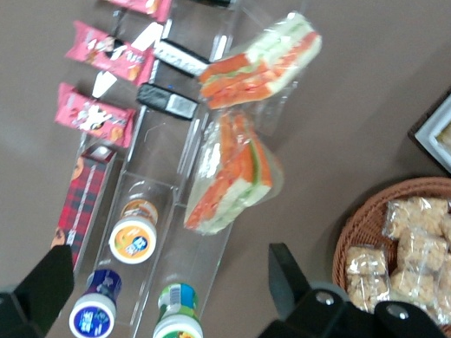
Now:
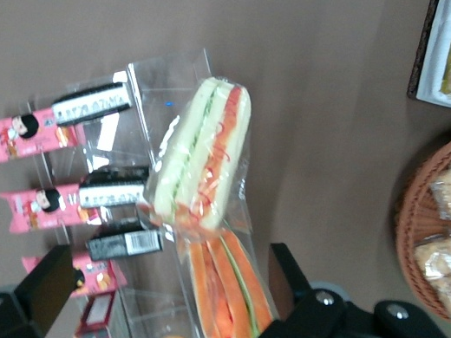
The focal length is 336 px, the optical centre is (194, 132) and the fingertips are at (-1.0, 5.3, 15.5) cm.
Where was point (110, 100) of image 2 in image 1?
out of view
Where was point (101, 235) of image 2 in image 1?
[154, 85]
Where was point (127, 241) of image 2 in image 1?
[171, 99]
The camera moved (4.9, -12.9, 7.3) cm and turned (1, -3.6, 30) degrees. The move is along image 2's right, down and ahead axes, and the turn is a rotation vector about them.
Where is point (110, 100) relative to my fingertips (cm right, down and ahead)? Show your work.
Same point in image 1: out of view, so can't triangulate
Depth ~ 32.0 cm
Right of the camera = (x - centre x) * depth / focal length = (110 - 194) * 32.0 / 336 = -8.0 cm
Down from the camera = (y - centre y) * depth / focal length = (100 - 132) * 32.0 / 336 = -3.0 cm
Offset = (right, down, depth) - fingertips = (-8.0, -3.0, 32.0) - (-1.0, 5.3, 15.5) = (-7.0, -8.3, 16.5) cm
Would the fingertips close on that exact spot? no
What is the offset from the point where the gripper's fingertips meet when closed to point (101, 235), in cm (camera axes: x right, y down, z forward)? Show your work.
Same point in image 1: (154, 85)
Lens distortion: small
Corrected for the turn = (154, 85) rotated by (-1, 3.6, -30) degrees = (158, 112)
Disparity in y = 112 - 235 = -123 px
Pixels from centre = 112 - 132 = -20 px
Depth = (focal length * move down - pixels from centre * move ahead) / disparity = (336 * (-12.9) - (-20) * 7.3) / (-123) = (-4334.4 - (-146)) / (-123) = -4188.4 / (-123) = 34.1 cm
Right of the camera = (x - centre x) * depth / focal length = (101 - 194) * 34.1 / 336 = -9.4 cm
Down from the camera = (y - centre y) * depth / focal length = (235 - 132) * 34.1 / 336 = 10.5 cm
Offset = (right, down, depth) - fingertips = (-9.4, 10.5, 34.1) - (-1.0, 5.3, 15.5) = (-8.4, 5.2, 18.6) cm
Would the fingertips close on that exact spot? no
